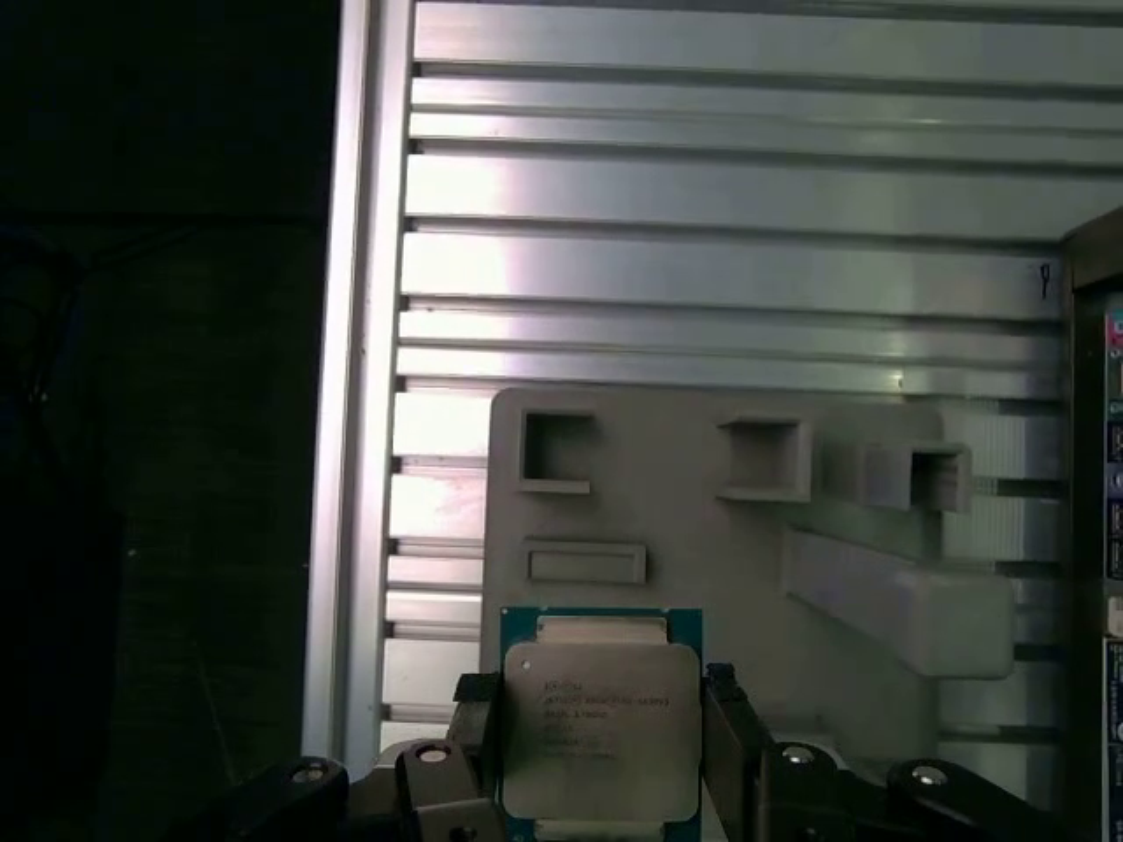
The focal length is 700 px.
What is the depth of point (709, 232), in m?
0.346
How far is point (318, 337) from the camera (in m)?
1.193
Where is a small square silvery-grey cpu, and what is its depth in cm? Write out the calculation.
Position in the image: (606, 714)
Edge pixels: (510, 731), (701, 734)
Size in pixels = sqrt((701 - 510)^2 + (734 - 731)^2) = 191 px
Actual size: about 4.1 cm
Distance from the camera = focal length * actual size / size in pixels = 700 * 4.1 / 191 = 15.0 cm
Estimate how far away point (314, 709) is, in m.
0.334
